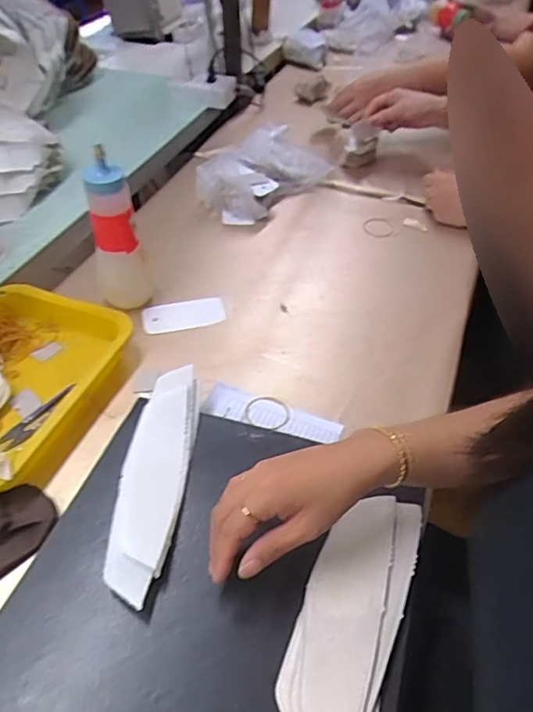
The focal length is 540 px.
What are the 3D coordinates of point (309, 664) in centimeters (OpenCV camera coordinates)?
(3.0, 22.1, 38.5)

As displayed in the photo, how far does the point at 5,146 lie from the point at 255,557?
2.294 ft

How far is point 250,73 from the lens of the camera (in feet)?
3.799

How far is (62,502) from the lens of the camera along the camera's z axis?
502mm

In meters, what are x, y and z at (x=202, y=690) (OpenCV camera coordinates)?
(-0.046, 0.239, 0.385)

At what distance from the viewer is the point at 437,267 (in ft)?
2.485

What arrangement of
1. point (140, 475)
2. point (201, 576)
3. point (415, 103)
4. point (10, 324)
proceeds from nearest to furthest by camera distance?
1. point (201, 576)
2. point (140, 475)
3. point (10, 324)
4. point (415, 103)

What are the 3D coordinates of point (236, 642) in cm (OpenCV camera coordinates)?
(-2.3, 21.7, 40.8)

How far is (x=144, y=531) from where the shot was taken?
0.449 m

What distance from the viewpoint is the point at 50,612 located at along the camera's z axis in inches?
16.42

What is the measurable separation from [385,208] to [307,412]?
1.407ft

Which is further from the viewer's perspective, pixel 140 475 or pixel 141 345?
pixel 141 345

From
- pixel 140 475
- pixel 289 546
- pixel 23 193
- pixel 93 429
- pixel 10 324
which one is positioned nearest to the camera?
pixel 289 546

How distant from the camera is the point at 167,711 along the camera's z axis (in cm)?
37.5

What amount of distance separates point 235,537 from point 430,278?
492mm

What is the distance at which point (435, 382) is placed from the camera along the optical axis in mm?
624

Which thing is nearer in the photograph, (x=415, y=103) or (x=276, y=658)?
(x=276, y=658)

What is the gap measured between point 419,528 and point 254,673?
0.177m

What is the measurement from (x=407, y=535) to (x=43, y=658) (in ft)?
0.972

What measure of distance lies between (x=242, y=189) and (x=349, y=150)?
0.225m

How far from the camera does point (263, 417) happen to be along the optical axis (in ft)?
1.901

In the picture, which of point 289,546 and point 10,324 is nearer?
point 289,546

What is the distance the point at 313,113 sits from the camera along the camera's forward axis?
1.049 meters
